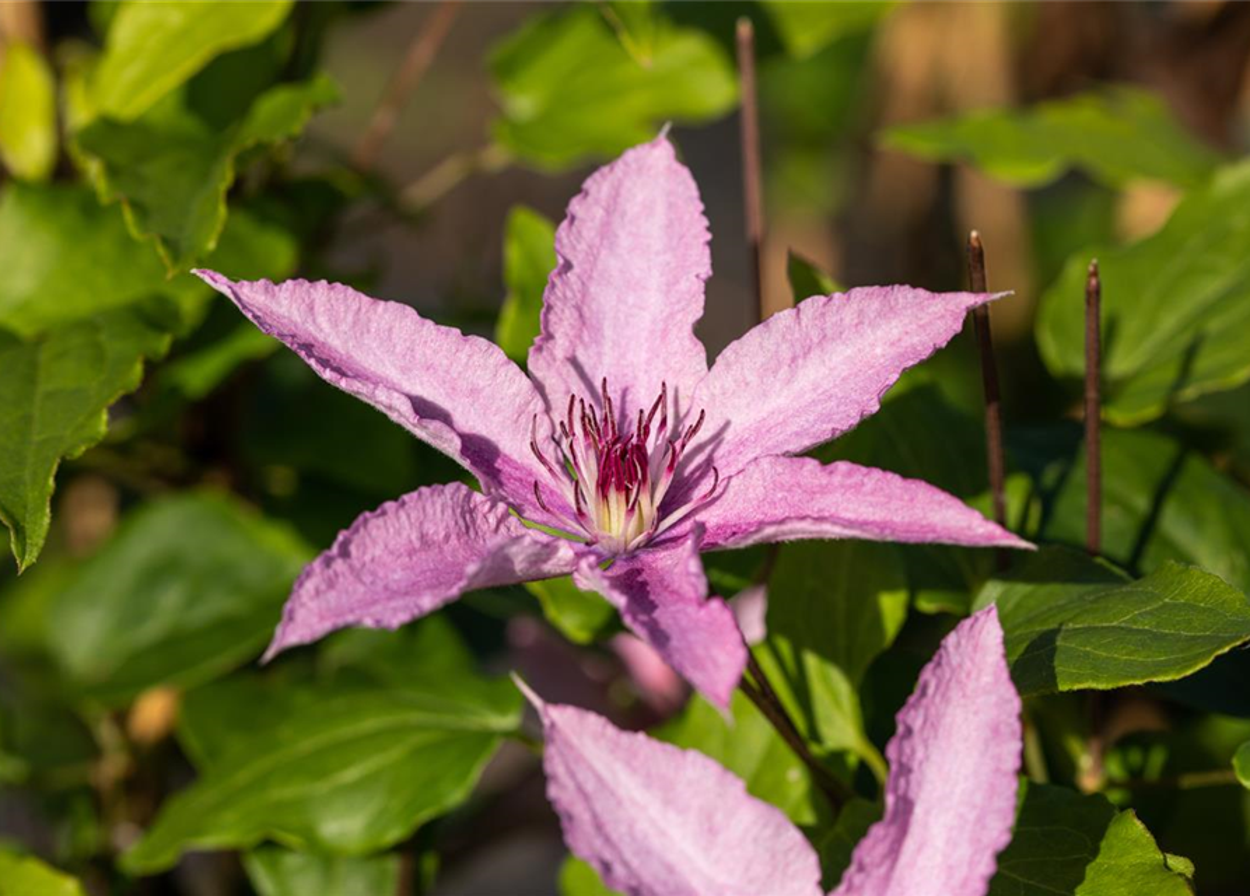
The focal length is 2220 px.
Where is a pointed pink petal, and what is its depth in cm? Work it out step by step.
Pixel: (409, 374)
Endpoints: (199, 270), (543, 475)
Apparent size = sqrt((543 - 199)^2 + (475 - 270)^2) = 400 px
Actual size ≈ 5.8 cm
Distance from the camera = focal length * actual size / apparent size = 2220 * 5.8 / 400 = 32.2 cm
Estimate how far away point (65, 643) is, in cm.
50.4
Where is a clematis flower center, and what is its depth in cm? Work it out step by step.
Pixel: (618, 472)
Endpoints: (532, 436), (697, 506)
Apparent size = sqrt((697 - 532)^2 + (506 - 436)^2) = 179 px
Actual size ≈ 2.7 cm
Distance from the camera = focal length * actual size / apparent size = 2220 * 2.7 / 179 = 33.5 cm
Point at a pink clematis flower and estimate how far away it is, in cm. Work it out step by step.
Pixel: (616, 429)
Endpoints: (196, 272), (986, 300)
Apparent size = sqrt((986 - 196)^2 + (300 - 272)^2) = 790 px
Actual size ≈ 11.4 cm
Distance from the camera = focal length * actual size / apparent size = 2220 * 11.4 / 790 = 32.0 cm
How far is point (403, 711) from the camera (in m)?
0.398
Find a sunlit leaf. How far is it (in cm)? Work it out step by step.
Pixel: (329, 760)
Endpoints: (122, 858), (520, 710)
Apparent size = sqrt((520 - 122)^2 + (858 - 710)^2) = 425 px
Actual size ≈ 7.5 cm
Distance from the camera = focal length * actual size / apparent size = 2220 * 7.5 / 425 = 39.2 cm
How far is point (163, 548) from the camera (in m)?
0.487
